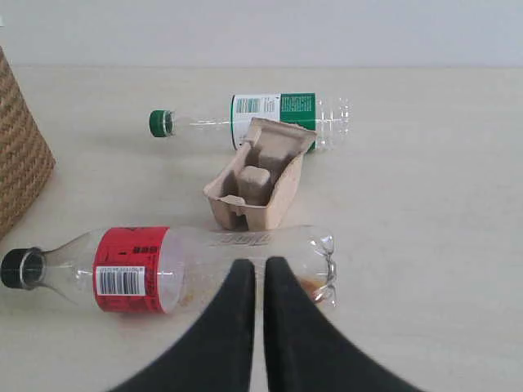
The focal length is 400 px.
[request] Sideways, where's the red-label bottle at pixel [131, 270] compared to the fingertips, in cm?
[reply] 8.5 to the left
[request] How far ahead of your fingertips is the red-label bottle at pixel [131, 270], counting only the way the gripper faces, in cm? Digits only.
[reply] 13.5
